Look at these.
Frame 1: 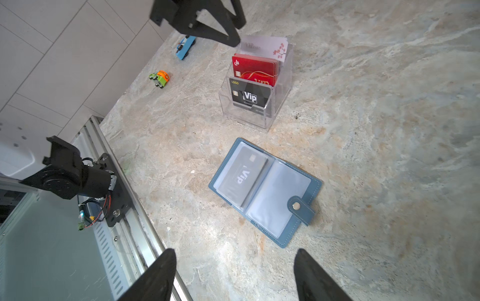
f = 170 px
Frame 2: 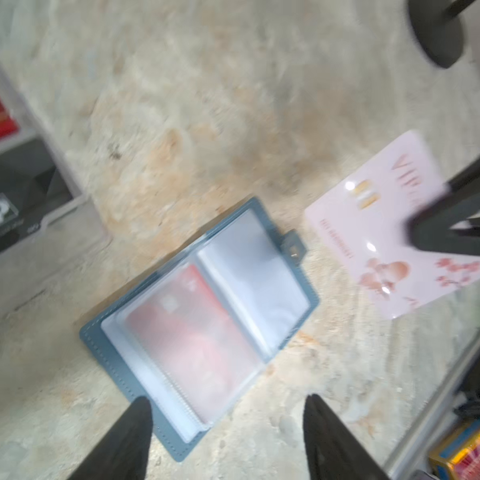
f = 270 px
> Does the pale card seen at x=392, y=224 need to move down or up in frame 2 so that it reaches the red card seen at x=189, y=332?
down
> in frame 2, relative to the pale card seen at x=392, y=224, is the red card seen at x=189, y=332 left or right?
left
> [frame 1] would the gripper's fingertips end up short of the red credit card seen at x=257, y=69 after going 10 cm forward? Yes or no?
Yes
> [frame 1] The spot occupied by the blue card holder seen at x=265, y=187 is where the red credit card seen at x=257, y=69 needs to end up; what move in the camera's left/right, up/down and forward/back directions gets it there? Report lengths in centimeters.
1.0 right, then 18.3 down, then 2.0 back
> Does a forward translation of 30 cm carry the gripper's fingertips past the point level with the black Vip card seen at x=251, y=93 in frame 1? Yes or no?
Yes
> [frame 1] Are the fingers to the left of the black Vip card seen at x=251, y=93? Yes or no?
Yes
